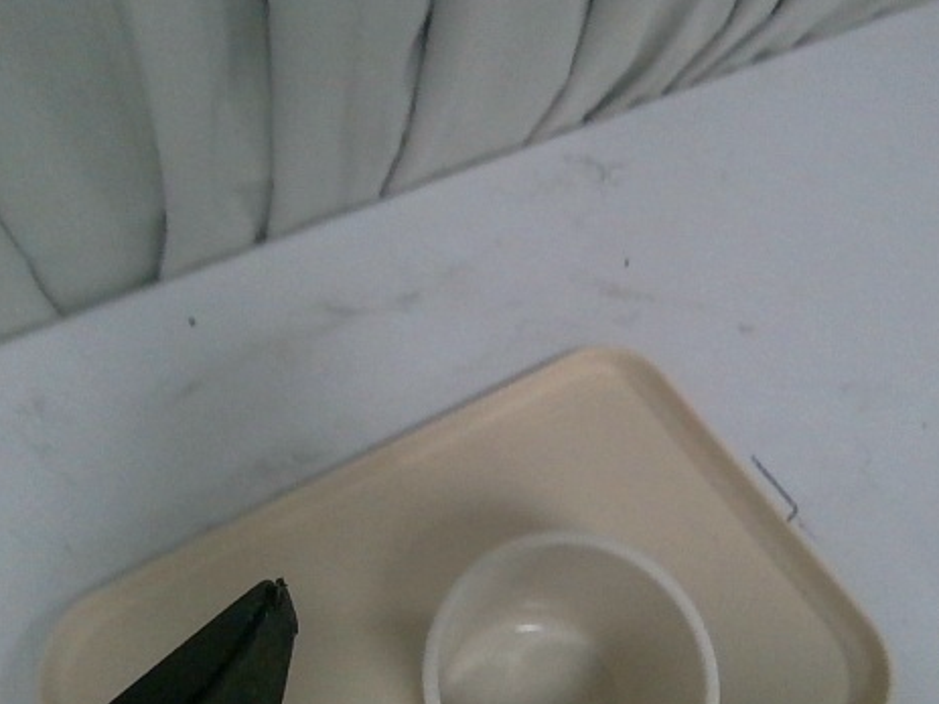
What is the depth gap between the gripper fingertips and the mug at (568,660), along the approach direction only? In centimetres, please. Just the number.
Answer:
16.2
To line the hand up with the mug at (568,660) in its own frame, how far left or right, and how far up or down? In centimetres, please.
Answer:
right by 0.7, down by 18.5
